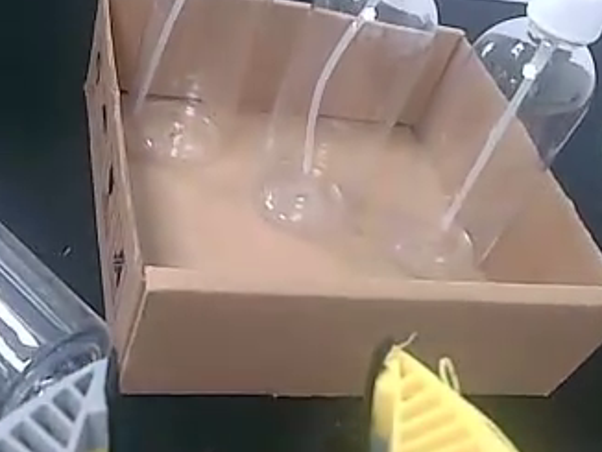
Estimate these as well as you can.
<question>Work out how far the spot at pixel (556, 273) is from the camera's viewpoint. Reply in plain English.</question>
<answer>11.9 inches or so.</answer>
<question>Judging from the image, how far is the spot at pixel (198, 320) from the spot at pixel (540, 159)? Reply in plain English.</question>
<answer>Looks like 5.5 inches.</answer>
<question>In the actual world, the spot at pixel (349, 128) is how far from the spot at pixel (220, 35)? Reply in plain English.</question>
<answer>Around 2.2 inches.</answer>
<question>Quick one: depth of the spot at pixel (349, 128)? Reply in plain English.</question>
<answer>It's 12.1 inches away.</answer>
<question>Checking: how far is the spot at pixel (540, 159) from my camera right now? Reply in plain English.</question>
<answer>It's about 11.8 inches away.</answer>
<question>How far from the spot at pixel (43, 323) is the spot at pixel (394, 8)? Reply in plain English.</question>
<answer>5.7 inches or so.</answer>
